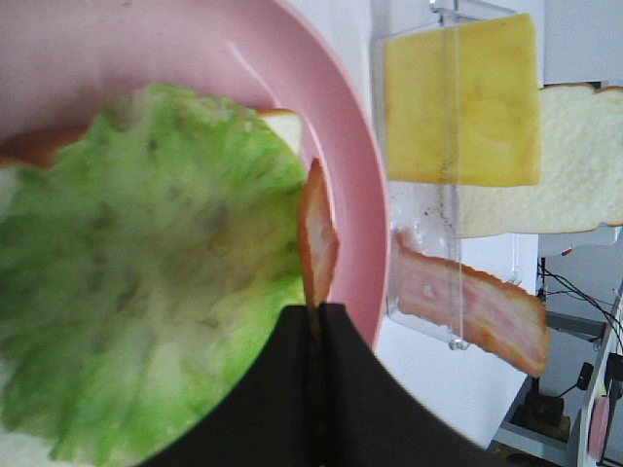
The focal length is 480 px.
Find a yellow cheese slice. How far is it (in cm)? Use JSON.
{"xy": [492, 109], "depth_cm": 23.7}
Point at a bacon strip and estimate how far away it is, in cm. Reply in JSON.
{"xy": [504, 323], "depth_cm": 25.2}
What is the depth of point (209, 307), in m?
0.150
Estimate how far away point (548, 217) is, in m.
0.340
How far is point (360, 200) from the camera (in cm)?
22.9
